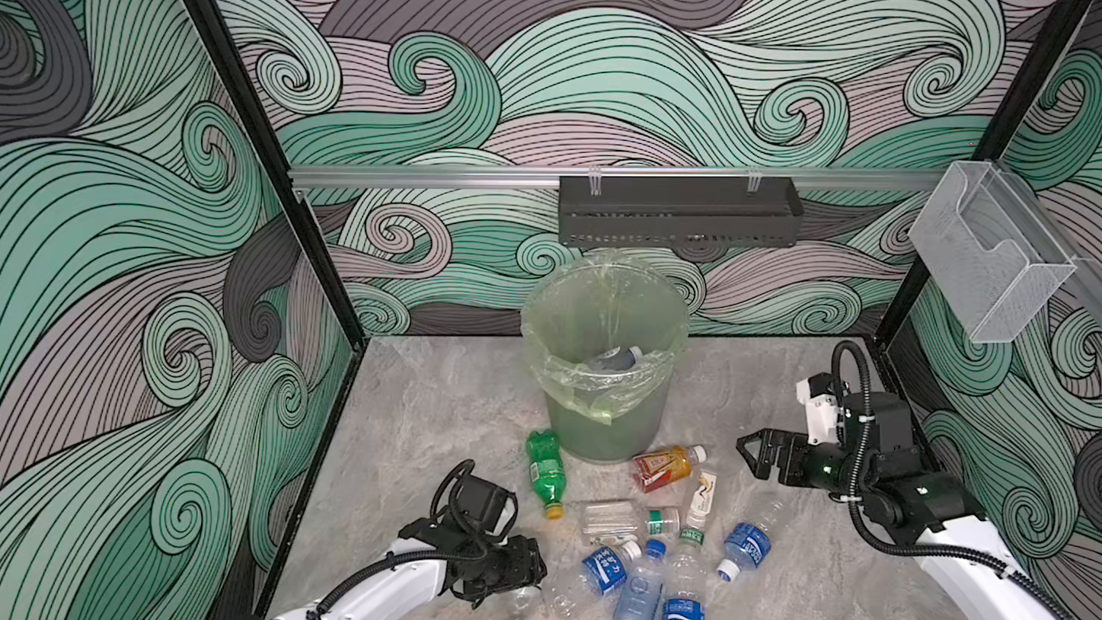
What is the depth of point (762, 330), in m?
1.267
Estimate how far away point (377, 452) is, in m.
1.054
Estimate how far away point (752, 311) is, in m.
1.223
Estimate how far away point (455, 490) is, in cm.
70.4
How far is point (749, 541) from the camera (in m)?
0.863
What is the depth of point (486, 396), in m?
1.135
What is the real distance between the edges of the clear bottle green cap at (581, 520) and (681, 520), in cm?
17.6
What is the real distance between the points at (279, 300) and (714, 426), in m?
0.833
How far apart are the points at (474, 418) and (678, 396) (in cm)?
41.4
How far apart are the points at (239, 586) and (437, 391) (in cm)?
47.0
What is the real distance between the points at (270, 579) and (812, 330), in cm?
119.3
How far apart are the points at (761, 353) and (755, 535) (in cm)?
48.0
